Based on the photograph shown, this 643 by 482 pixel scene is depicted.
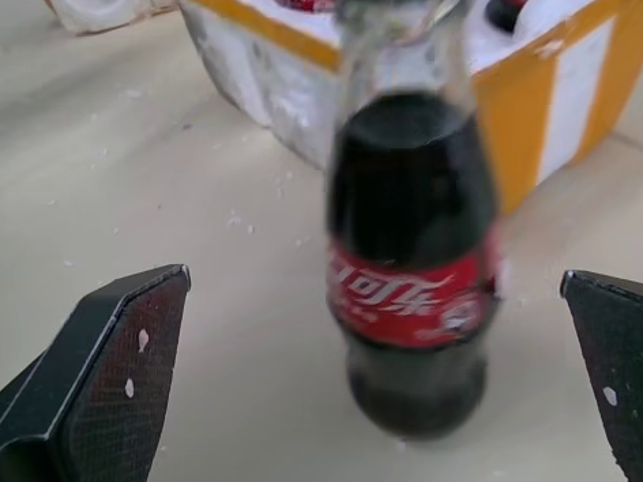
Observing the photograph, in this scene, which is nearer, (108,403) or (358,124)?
(108,403)

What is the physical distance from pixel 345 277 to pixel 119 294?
0.09 meters

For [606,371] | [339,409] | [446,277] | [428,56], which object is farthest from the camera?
[339,409]

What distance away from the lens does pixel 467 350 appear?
17.5 cm

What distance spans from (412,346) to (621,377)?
0.268 feet

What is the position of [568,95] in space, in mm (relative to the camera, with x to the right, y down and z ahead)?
(115, -67, 255)

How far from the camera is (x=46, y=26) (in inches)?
21.30

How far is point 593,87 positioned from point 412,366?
0.18 metres

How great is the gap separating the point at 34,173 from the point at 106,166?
0.187 feet

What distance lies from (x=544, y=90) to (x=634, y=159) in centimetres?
9.7

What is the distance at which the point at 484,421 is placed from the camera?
211 millimetres

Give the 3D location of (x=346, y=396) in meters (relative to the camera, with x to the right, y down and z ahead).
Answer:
(0.011, 0.066, 0.226)

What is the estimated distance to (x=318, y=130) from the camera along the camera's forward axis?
0.950 ft

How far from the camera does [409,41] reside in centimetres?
11.7

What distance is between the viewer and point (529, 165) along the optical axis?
0.888ft

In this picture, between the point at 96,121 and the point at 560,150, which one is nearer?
the point at 560,150

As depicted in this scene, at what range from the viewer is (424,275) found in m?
0.14

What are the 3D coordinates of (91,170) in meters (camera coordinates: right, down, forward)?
(-0.158, -0.048, 0.364)

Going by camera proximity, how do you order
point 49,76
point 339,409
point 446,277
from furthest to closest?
1. point 49,76
2. point 339,409
3. point 446,277

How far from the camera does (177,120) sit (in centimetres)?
38.9

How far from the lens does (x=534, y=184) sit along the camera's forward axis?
0.29m

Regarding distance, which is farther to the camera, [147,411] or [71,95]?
[71,95]

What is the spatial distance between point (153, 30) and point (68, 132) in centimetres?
15.6
